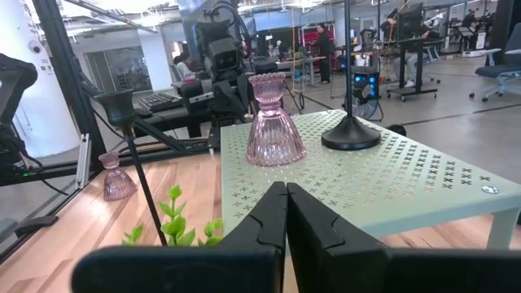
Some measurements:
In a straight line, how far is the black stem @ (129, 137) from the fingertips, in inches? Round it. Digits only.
7
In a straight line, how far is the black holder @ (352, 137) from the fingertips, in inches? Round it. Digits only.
8
